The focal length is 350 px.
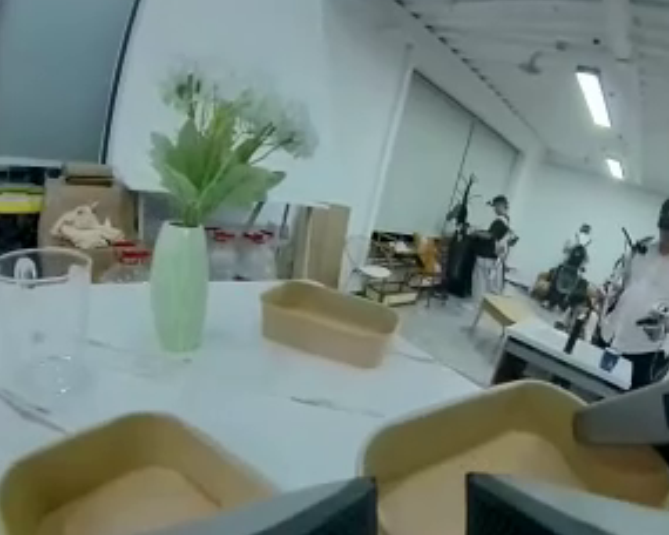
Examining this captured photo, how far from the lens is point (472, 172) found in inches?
183.30

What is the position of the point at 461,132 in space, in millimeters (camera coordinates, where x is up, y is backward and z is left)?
(1813, -4355, -1595)

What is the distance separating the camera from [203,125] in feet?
1.002

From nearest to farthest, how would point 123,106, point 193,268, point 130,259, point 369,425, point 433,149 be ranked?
point 369,425 < point 193,268 < point 130,259 < point 123,106 < point 433,149

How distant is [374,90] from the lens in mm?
3148

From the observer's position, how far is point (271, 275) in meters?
2.321

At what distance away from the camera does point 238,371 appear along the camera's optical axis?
34.2cm

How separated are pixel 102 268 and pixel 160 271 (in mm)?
1467

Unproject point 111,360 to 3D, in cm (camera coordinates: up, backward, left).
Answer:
(-8.2, -31.6, 21.4)

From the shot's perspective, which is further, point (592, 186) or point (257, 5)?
point (592, 186)

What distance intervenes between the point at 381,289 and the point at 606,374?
268.3 cm

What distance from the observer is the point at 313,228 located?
3106mm

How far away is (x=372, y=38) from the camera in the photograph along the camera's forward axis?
2934 mm

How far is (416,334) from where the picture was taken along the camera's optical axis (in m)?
3.113

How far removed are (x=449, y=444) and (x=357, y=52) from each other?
336.7cm

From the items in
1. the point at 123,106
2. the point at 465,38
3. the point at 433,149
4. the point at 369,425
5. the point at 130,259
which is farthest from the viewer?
the point at 433,149

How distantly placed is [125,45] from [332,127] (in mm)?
1657

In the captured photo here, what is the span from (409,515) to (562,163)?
575.4 centimetres

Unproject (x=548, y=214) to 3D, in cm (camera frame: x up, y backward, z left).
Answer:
(85.6, -463.6, -310.8)

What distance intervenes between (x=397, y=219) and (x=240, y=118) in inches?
151.16

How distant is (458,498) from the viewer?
154mm

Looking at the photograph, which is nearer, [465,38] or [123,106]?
[123,106]
